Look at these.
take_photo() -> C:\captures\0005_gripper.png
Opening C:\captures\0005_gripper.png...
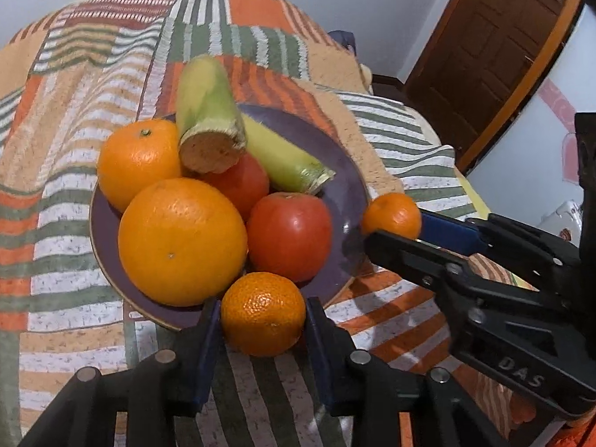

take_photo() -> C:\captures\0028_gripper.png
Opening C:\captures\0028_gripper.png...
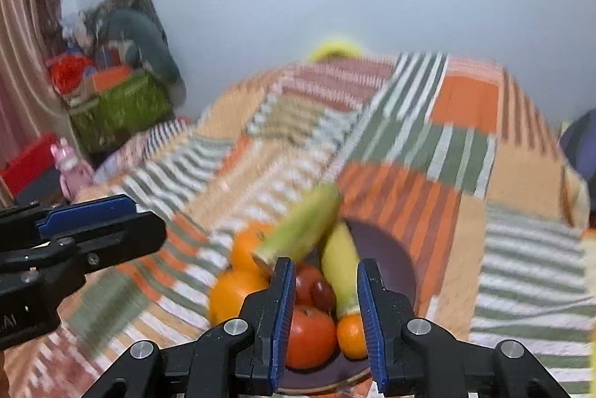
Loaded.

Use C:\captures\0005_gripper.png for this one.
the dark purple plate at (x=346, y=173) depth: 196 mm
